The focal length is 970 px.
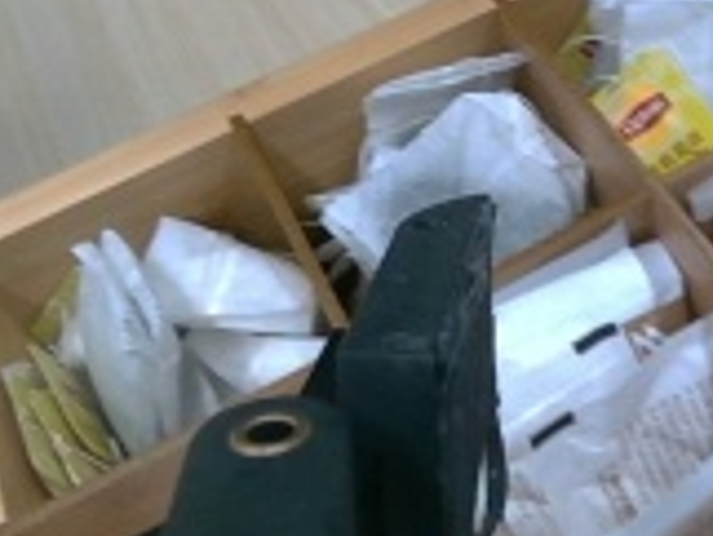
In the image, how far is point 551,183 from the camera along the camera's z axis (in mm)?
218

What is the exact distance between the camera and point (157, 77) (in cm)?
36.2

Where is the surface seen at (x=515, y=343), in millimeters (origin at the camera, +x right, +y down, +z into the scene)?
(33, 15, 194)

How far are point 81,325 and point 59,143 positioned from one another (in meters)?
0.148

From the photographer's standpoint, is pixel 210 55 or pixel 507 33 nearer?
pixel 507 33

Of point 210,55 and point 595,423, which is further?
point 210,55

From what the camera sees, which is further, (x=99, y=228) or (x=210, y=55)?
(x=210, y=55)

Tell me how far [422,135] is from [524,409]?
0.215ft

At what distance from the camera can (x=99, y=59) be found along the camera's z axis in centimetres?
37.4

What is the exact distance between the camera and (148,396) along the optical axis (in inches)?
8.02

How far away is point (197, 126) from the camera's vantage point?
236mm

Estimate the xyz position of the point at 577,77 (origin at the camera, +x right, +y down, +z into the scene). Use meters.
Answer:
(0.057, -0.049, 0.243)

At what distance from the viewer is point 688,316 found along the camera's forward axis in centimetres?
19.7

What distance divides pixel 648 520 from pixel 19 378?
13.9 cm

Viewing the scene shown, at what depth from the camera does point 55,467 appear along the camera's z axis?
0.214 meters

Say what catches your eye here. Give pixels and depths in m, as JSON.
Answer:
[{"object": "sachets", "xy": [608, 409], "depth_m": 0.180}]

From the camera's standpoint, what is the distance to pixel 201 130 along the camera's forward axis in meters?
0.235

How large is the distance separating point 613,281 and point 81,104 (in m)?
0.231
